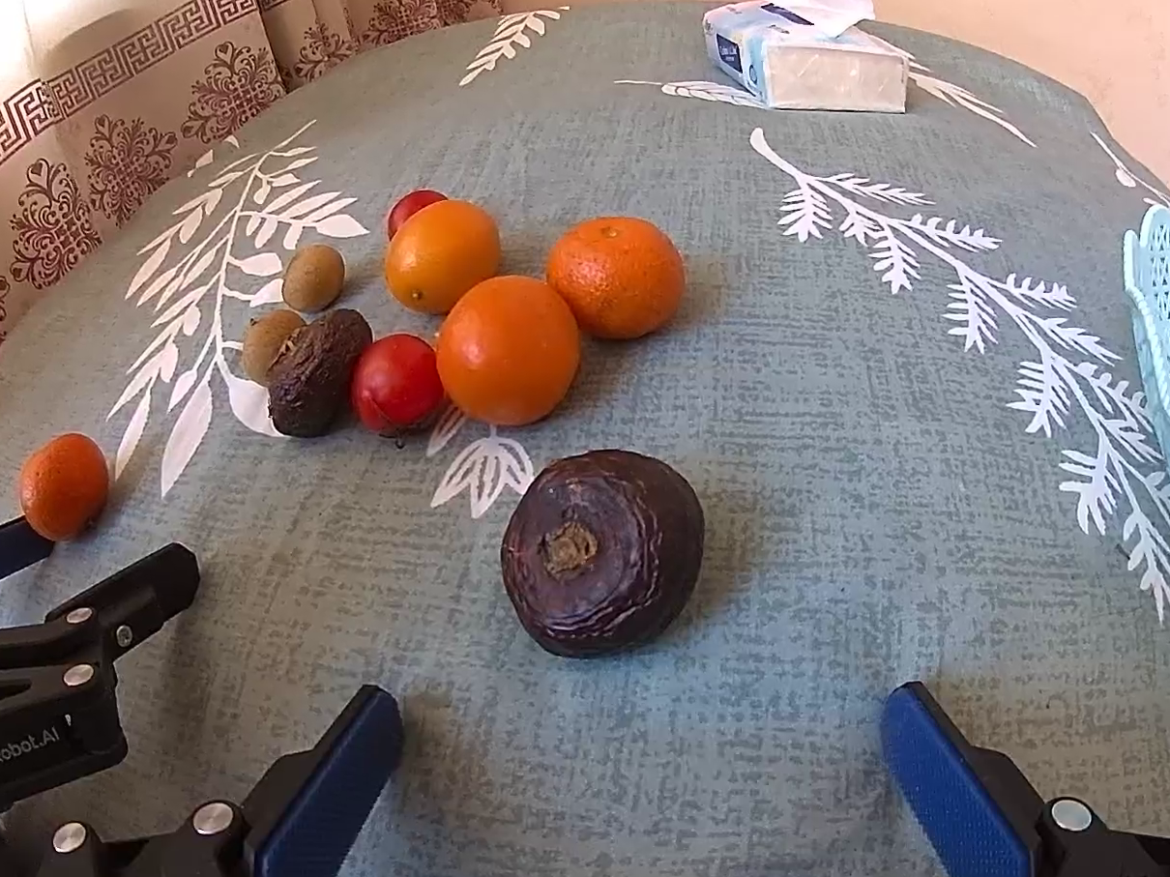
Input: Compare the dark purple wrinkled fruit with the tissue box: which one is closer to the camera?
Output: The dark purple wrinkled fruit
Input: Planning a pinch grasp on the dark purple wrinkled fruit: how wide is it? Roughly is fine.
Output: 4 centimetres
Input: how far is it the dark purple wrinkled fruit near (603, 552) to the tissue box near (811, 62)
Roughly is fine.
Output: 31 centimetres
